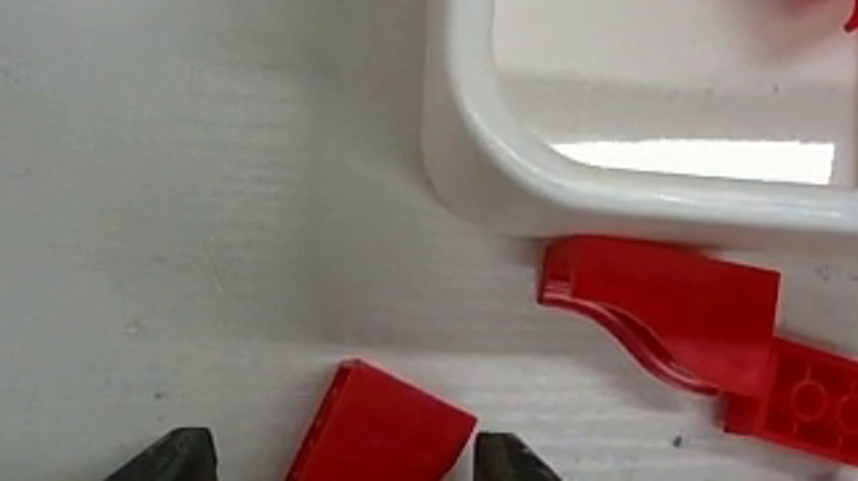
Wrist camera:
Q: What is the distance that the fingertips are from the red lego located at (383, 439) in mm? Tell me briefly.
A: Right now, the red lego located at (383, 439) is 10 millimeters from the gripper tips.
